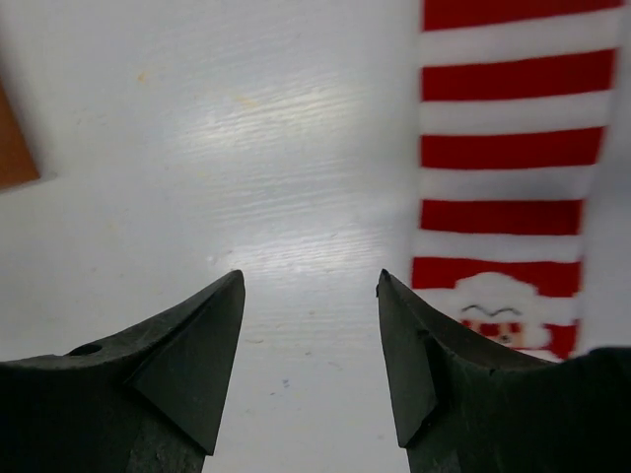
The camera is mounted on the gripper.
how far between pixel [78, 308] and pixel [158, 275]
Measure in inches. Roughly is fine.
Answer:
4
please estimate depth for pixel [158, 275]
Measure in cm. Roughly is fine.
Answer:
28
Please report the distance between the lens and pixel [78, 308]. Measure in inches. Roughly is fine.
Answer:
12
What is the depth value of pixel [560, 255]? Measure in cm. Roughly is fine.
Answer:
20
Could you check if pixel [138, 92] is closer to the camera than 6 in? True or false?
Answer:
False
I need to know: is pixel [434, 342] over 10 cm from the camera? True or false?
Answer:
False
